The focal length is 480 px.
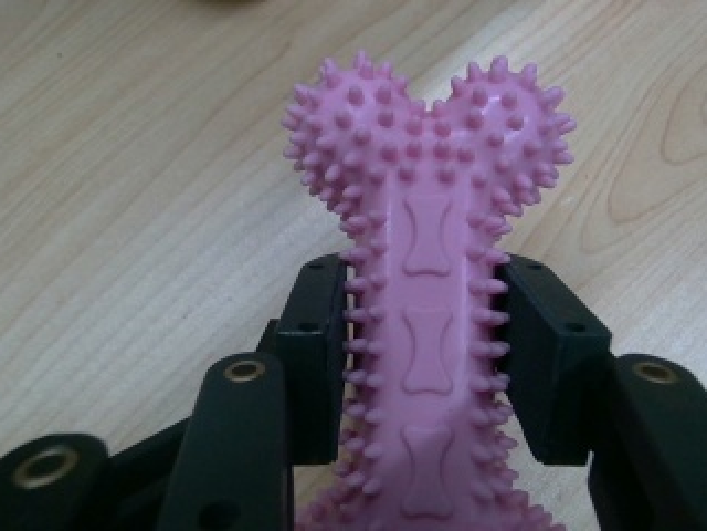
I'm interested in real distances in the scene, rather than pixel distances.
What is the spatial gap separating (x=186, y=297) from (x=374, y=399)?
0.336 ft

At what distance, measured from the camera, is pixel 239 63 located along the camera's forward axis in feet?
0.597

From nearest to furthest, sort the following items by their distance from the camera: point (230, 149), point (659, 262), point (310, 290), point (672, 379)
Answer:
1. point (672, 379)
2. point (310, 290)
3. point (659, 262)
4. point (230, 149)

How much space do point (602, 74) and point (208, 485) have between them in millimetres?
183

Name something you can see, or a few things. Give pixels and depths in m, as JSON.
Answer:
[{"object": "pink spiky bone toy", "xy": [429, 253], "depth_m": 0.081}]

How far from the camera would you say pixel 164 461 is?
66 millimetres

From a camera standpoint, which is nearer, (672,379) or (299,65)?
(672,379)

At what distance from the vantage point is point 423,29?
180mm

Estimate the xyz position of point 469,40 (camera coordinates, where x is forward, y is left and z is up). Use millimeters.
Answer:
(177, -43, 84)

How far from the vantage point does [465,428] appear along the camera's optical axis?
7.4 centimetres

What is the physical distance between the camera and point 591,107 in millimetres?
166

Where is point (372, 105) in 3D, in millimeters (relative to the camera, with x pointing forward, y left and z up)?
(83, -3, 28)

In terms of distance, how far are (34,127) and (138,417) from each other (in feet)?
0.375

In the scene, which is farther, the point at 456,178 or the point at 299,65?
the point at 299,65

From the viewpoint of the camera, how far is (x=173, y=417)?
0.150 meters

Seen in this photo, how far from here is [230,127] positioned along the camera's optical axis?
17.5cm

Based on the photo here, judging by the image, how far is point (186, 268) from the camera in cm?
16.3

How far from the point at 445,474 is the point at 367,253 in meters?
0.037
